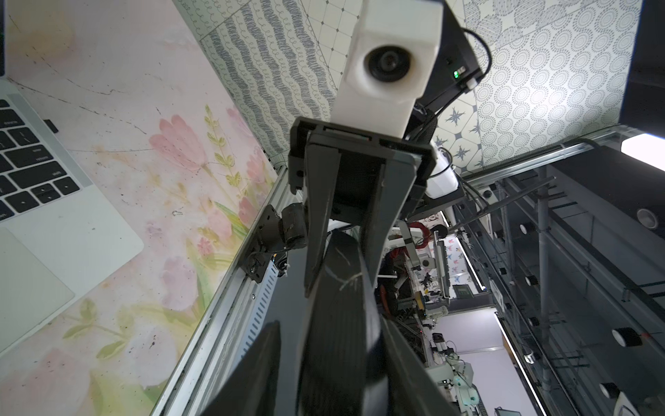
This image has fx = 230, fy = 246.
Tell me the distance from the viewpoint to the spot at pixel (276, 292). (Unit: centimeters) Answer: 55.3 centimeters
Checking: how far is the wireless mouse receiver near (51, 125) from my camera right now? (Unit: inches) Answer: 10.5 inches
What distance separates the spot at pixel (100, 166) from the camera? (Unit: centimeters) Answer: 30.6 centimeters
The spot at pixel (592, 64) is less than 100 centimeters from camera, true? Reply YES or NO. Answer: YES
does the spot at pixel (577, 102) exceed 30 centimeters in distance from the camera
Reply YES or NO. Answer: YES
